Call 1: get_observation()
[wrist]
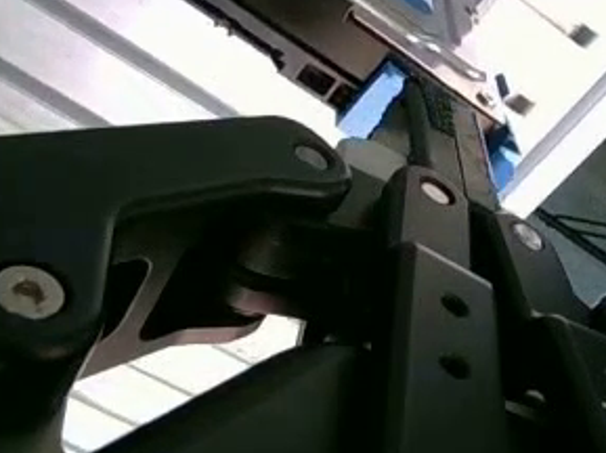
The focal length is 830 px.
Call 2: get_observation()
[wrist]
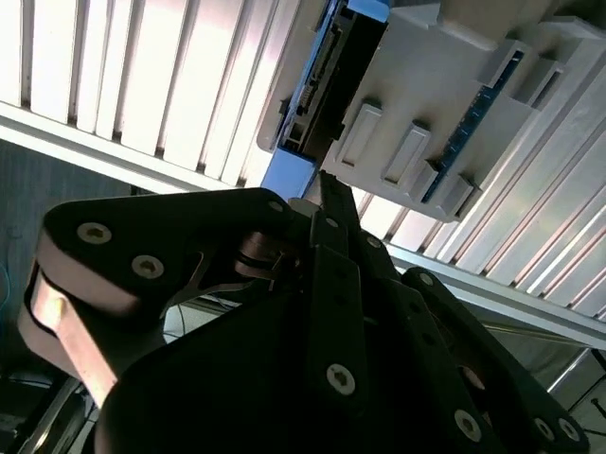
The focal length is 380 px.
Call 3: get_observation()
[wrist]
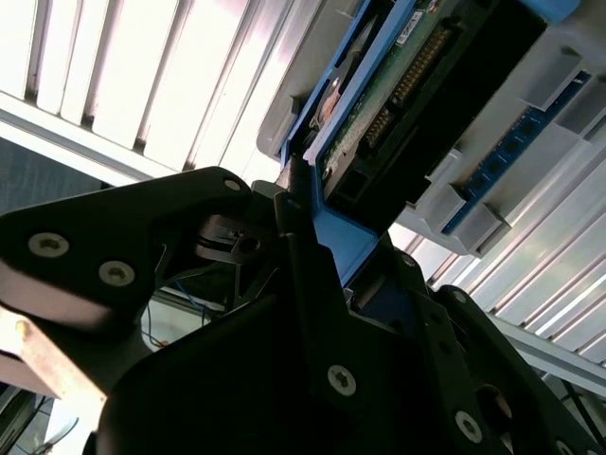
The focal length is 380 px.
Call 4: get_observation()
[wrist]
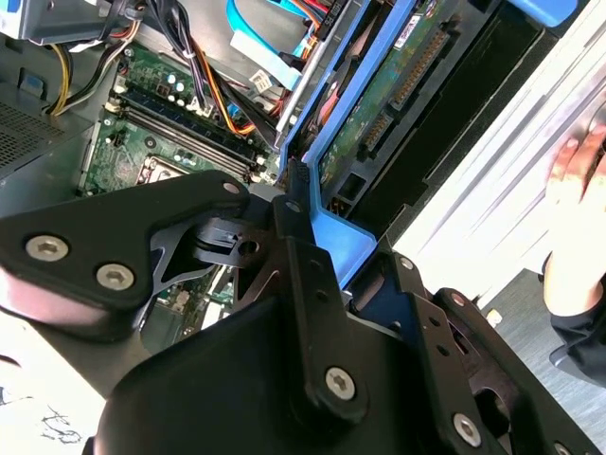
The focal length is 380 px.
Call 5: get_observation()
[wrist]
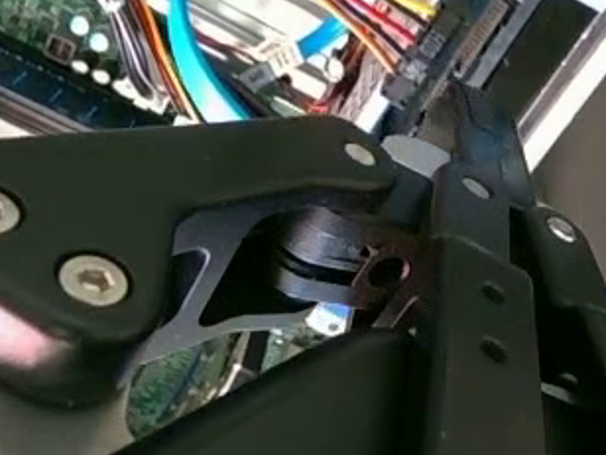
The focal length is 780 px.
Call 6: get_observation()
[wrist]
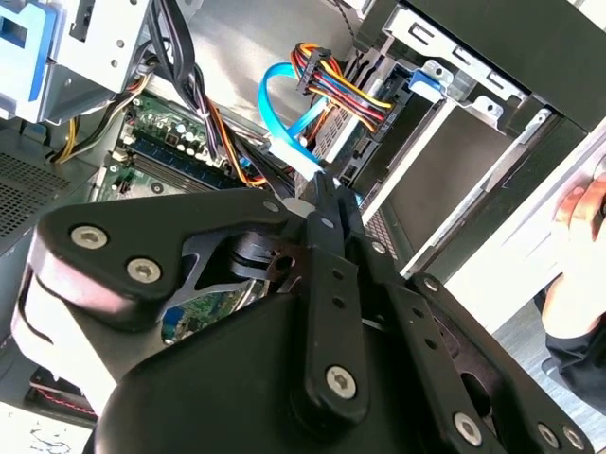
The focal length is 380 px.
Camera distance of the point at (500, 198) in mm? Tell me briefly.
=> Estimated at 209 mm.
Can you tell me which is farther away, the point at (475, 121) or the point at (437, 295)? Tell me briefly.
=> The farther one is the point at (475, 121).
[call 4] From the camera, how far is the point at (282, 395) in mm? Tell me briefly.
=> 64 mm from the camera.
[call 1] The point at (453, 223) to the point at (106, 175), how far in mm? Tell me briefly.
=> Somewhere around 48 mm.
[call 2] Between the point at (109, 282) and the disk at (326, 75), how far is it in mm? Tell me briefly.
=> My estimate is 132 mm.
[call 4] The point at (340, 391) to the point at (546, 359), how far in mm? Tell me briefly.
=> It's about 2175 mm.
